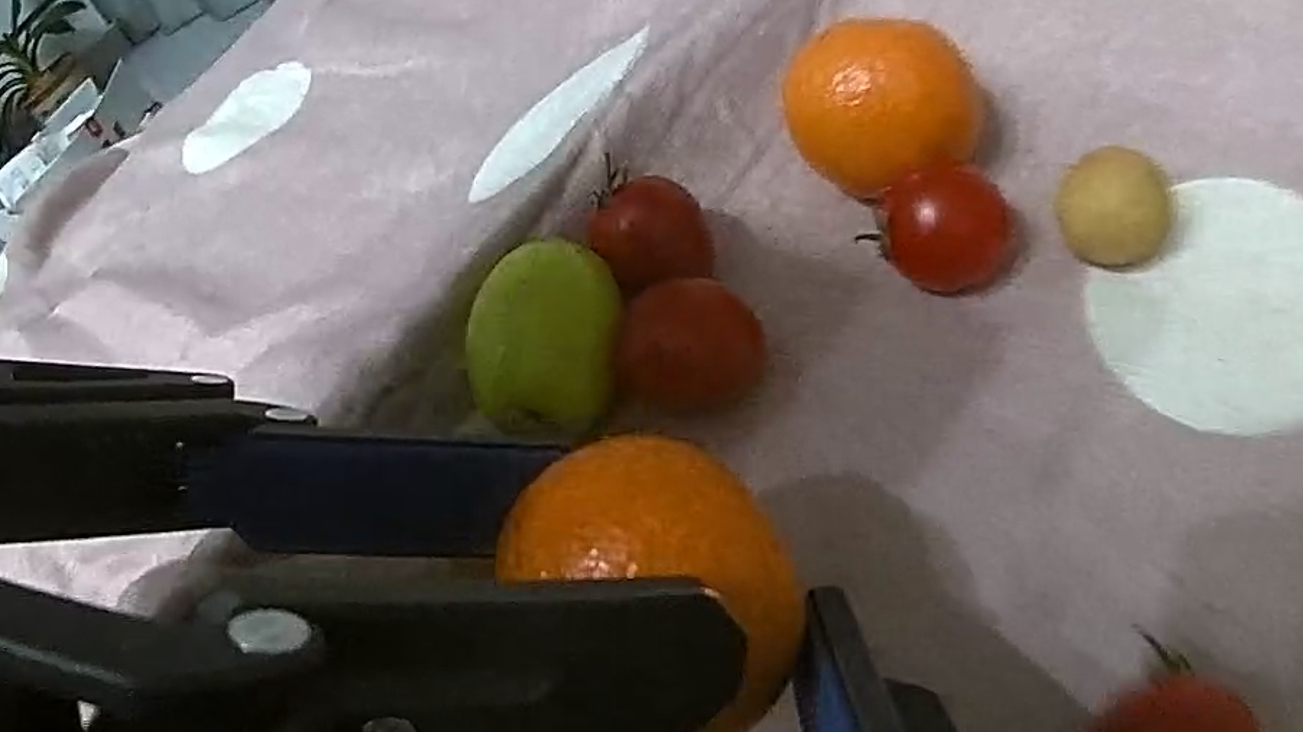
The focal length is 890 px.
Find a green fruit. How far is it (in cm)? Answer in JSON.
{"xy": [540, 334], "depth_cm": 18.3}
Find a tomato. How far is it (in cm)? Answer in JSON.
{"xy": [949, 229], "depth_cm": 17.7}
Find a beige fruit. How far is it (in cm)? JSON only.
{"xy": [1109, 197], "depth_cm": 16.7}
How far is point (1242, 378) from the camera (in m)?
0.154
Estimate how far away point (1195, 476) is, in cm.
14.7
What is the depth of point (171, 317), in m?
0.280
